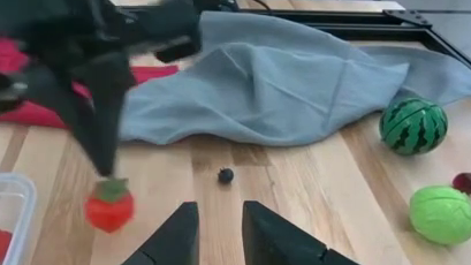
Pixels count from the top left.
Question: Direction to move the dark green striped melon ball so it's aligned with the gripper (right/left, image frame)?
Answer: left

Question: To place the grey cloth near 280,83 at the dark green striped melon ball, would a person move it down or up in the picture?
Answer: down

Question: Please indicate whether the robot's gripper is to the left or right of the grey cloth near 280,83 in the image.
Answer: left

